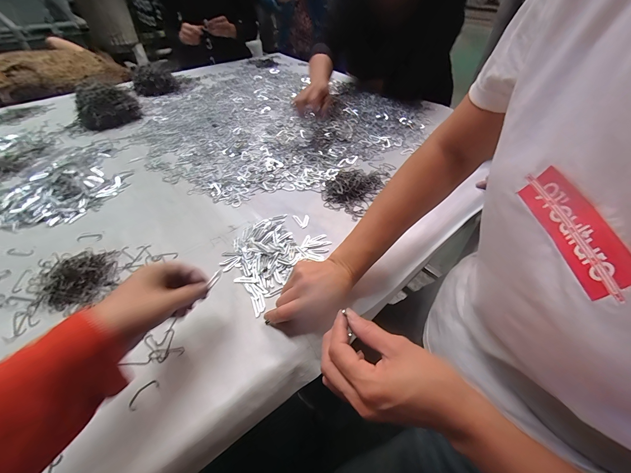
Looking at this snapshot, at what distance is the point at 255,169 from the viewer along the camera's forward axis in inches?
24.89

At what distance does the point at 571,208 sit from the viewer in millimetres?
162

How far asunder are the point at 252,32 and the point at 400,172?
151.7 cm

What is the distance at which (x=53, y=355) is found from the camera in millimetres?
200

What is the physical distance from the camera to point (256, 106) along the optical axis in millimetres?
908

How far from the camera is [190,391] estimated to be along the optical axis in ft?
1.009

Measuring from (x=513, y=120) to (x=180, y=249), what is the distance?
0.459 meters

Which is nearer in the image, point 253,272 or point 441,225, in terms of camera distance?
point 253,272

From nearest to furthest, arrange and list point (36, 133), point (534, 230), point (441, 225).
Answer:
point (534, 230) → point (441, 225) → point (36, 133)

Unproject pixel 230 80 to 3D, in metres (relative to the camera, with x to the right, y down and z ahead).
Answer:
(-0.335, -0.616, 1.103)

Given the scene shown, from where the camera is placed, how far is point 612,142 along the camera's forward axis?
0.143 metres

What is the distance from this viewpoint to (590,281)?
145 millimetres

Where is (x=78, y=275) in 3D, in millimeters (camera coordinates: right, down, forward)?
(-331, 54, 390)

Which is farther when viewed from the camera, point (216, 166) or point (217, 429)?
point (216, 166)

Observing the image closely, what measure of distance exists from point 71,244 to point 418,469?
62.1 centimetres

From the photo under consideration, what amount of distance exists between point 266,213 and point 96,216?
30.6cm

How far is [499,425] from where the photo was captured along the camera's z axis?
0.639 feet

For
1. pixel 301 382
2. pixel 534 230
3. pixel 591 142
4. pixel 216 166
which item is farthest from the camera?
pixel 216 166

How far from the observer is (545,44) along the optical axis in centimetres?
18.7

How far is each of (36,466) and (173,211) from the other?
1.312 feet

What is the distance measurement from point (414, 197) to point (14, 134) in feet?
3.272

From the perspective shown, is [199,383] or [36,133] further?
[36,133]

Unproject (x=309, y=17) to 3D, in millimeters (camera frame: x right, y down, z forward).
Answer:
(-30, -1096, 1398)
